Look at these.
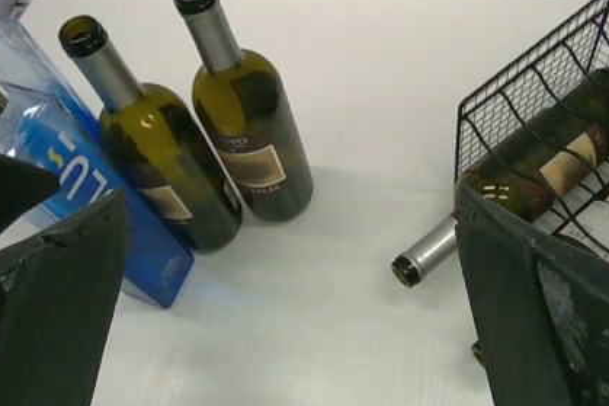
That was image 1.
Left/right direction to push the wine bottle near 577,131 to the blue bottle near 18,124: left.
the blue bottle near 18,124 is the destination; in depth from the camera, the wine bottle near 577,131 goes closer
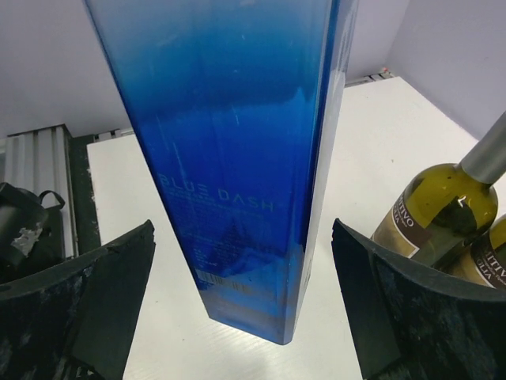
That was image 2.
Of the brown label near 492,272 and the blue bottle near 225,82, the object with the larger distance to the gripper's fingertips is the brown label.
